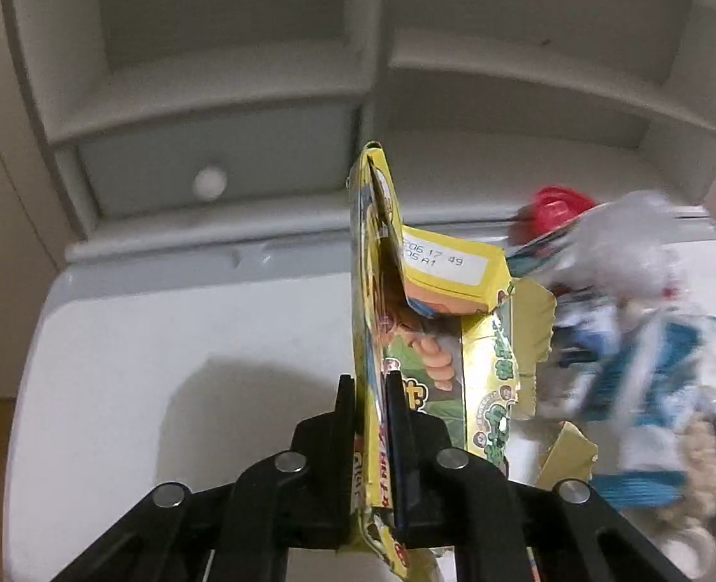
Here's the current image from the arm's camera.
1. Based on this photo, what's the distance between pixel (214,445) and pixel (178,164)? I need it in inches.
That's roughly 8.2 inches.
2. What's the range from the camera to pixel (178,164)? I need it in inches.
10.8 inches, roughly.
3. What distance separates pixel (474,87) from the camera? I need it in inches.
15.6 inches, roughly.
